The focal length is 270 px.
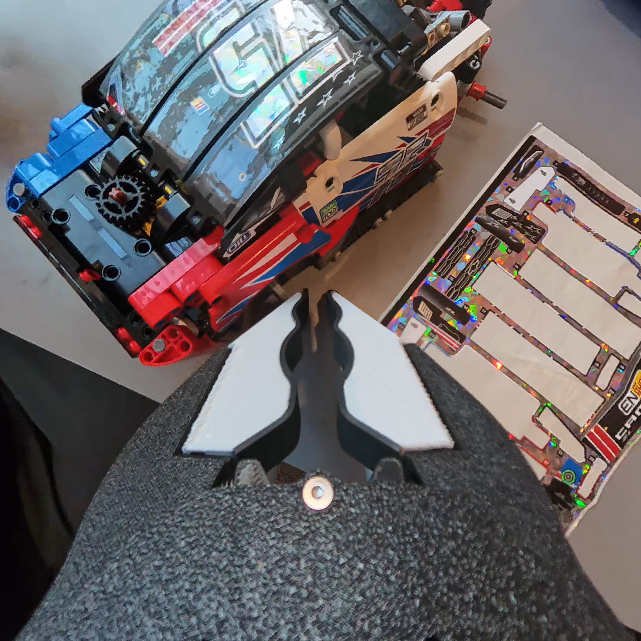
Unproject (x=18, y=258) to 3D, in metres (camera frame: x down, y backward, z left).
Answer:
(-0.038, -0.162, 0.182)

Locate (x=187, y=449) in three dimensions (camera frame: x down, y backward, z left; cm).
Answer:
(3.0, -6.3, 3.1)

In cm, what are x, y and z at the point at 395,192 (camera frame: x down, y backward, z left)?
(-7.5, -15.9, -4.4)

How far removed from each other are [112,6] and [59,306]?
198 millimetres

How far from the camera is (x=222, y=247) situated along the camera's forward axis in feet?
0.354

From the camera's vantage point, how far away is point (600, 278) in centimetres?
16.5

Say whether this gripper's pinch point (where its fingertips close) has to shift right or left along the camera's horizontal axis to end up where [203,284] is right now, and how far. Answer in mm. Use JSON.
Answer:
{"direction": "left", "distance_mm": 48}

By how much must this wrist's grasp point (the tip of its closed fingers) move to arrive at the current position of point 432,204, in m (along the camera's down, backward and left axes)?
(-0.059, -0.016, -0.071)

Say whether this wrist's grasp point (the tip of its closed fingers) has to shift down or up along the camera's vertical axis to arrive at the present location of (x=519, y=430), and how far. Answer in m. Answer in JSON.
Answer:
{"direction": "down", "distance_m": 0.079}

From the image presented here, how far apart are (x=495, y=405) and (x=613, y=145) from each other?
0.184m

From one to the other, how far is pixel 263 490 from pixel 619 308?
0.748 feet

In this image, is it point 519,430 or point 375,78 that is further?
point 519,430

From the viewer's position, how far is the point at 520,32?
17.8cm

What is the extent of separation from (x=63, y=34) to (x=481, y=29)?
0.250 meters

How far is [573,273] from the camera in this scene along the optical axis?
0.166 m

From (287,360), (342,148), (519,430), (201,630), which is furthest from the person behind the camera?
(519,430)

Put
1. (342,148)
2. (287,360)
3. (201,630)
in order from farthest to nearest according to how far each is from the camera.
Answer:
1. (342,148)
2. (287,360)
3. (201,630)

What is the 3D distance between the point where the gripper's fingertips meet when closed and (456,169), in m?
0.121

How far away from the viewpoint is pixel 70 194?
0.113m

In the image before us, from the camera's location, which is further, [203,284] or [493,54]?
[493,54]

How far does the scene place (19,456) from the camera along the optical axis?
8.15 inches

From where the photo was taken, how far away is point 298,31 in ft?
0.323

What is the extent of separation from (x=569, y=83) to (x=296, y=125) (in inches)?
8.13

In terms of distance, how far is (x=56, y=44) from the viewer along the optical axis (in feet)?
0.567

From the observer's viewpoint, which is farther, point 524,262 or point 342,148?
point 524,262

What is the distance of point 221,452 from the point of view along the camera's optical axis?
6.3 centimetres

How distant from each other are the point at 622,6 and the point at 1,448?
535mm
